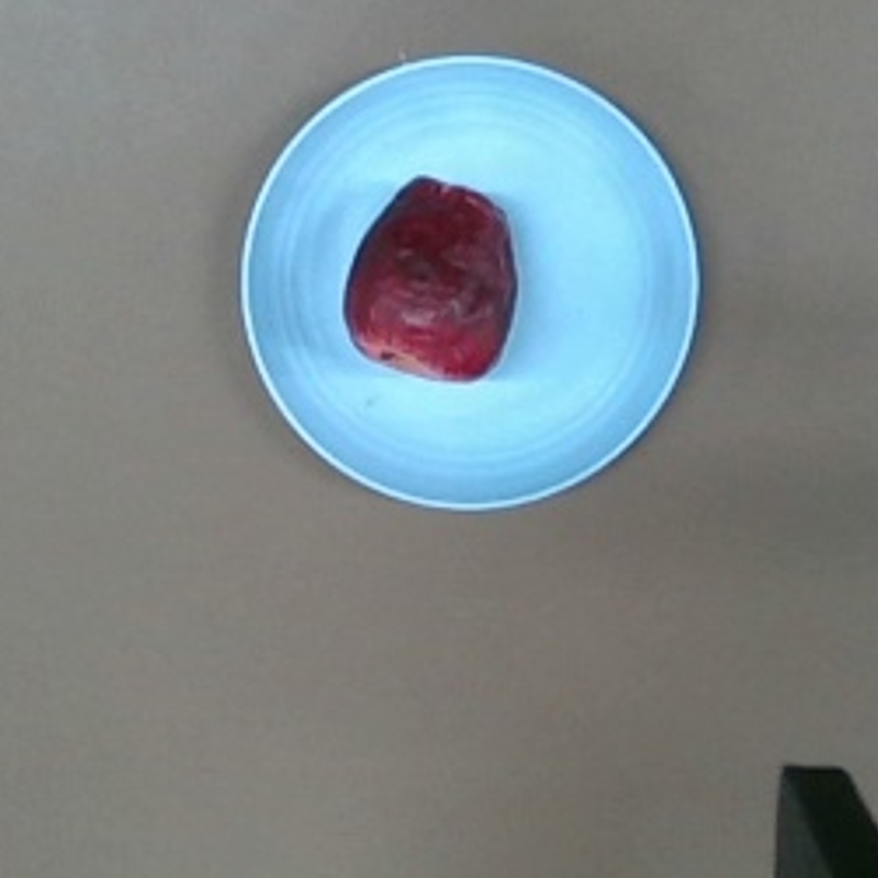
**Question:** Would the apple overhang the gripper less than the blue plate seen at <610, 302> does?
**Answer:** yes

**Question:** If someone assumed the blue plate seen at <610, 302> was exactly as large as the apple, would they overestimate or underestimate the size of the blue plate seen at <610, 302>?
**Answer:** underestimate

